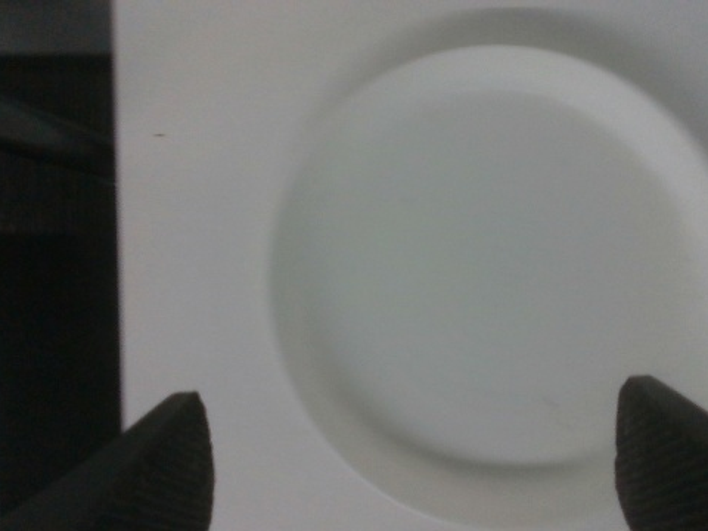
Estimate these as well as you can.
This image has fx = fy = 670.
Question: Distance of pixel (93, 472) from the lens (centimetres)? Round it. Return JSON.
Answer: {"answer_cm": 9}

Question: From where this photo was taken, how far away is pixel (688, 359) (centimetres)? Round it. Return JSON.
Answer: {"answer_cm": 26}

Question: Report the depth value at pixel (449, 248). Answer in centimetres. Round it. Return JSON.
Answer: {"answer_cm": 27}

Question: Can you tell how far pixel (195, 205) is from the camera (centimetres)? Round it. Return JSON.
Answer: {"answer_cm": 28}

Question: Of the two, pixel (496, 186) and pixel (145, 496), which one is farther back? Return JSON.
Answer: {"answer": "pixel (496, 186)"}

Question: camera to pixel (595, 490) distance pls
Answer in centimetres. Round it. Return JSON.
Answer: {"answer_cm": 26}

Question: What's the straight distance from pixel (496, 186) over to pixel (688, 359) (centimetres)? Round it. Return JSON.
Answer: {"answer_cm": 10}

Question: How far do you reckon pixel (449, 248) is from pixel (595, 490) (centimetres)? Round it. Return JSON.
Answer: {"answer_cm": 11}

